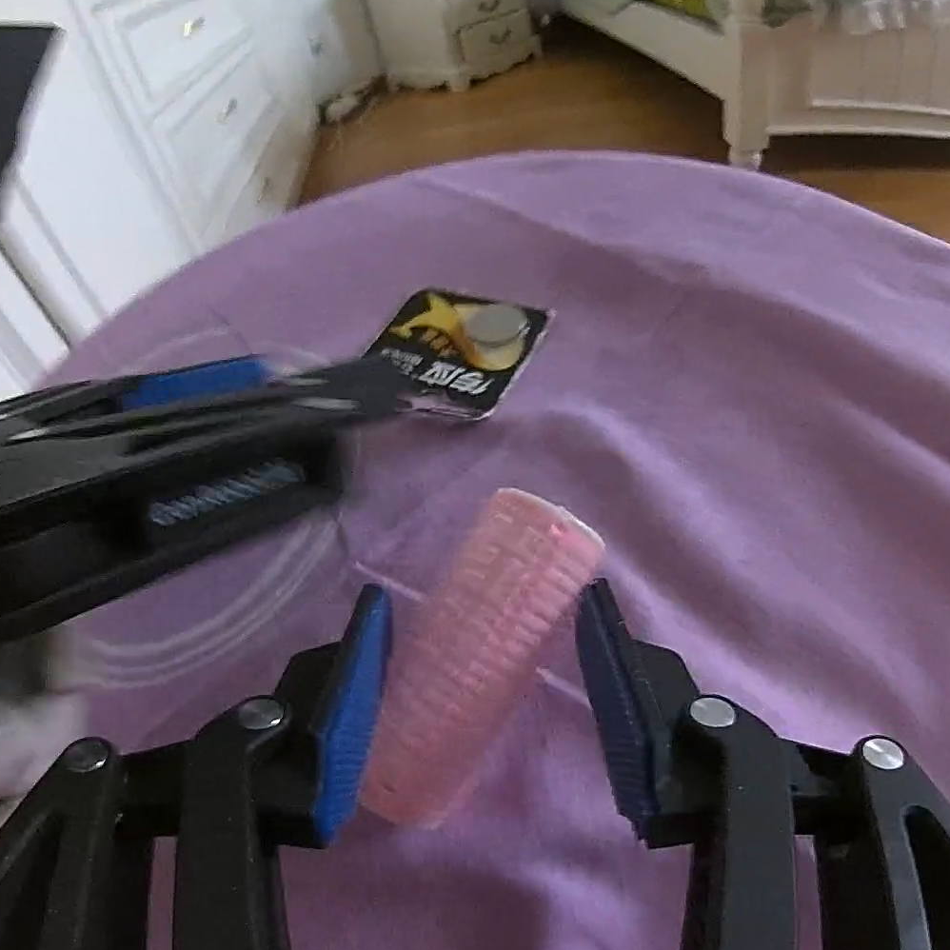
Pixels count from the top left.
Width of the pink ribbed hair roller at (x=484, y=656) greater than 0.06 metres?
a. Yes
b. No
b
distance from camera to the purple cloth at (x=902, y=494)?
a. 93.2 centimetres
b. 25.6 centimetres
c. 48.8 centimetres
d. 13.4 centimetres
d
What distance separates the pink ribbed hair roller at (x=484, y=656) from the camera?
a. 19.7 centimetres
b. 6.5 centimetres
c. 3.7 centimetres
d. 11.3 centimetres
d
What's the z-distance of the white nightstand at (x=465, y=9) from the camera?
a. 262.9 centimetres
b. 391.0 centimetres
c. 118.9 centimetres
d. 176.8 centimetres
d
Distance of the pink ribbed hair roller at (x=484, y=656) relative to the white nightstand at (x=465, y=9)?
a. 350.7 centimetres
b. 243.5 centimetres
b
